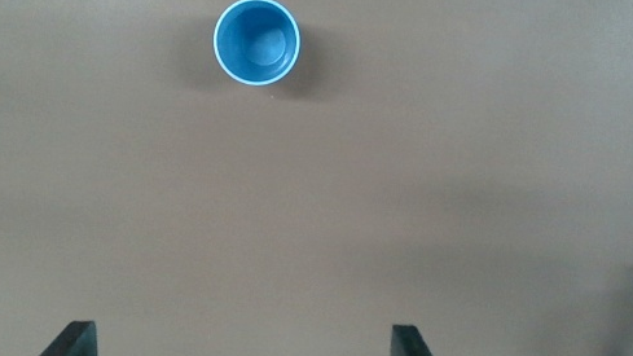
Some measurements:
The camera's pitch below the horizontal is 76°.
